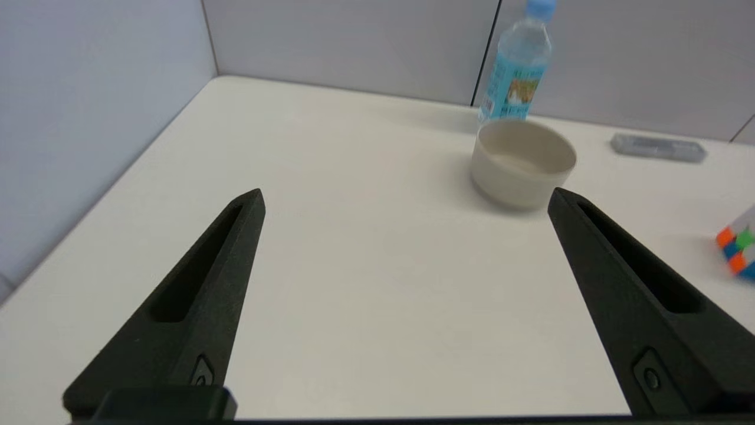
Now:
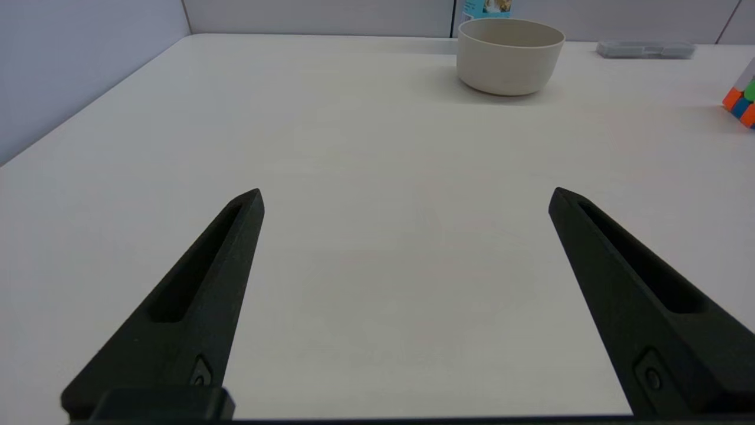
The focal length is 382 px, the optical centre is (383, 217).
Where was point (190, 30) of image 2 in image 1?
[216, 70]
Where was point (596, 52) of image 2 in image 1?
[610, 144]
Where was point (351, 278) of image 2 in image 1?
out of view
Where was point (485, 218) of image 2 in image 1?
[470, 372]
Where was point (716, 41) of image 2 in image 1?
[731, 139]
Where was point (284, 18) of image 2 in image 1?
[310, 68]
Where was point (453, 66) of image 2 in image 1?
[469, 155]
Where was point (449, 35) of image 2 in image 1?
[471, 105]
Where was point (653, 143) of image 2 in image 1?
hidden
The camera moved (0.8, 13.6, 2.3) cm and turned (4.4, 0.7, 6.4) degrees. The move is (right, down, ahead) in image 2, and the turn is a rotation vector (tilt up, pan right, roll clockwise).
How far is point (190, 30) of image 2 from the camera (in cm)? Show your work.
Match in image 1: (216, 70)
Lens distortion: small
Without the rotation = (216, 70) rotated by (-4.4, -0.7, -6.4) degrees = (201, 121)
Parallax in y = 121 - 30 = 91 px
Pixels from centre = 121 - 217 = -96 px
Depth = (focal length * move down - pixels from centre * move ahead) / parallax = (382 * 13.6 - (-96) * 2.3) / 91 = (5195.2 - (-220.8)) / 91 = 5416 / 91 = 59.5 cm
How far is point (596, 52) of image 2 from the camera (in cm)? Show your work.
Match in image 1: (610, 144)
Lens distortion: small
Without the rotation = (610, 144) rotated by (-4.4, -0.7, -6.4) degrees = (593, 150)
Parallax in y = 150 - 52 = 98 px
Pixels from centre = 150 - 217 = -67 px
Depth = (focal length * move down - pixels from centre * move ahead) / parallax = (382 * 13.6 - (-67) * 2.3) / 98 = (5195.2 - (-154.1)) / 98 = 5349.3 / 98 = 54.6 cm
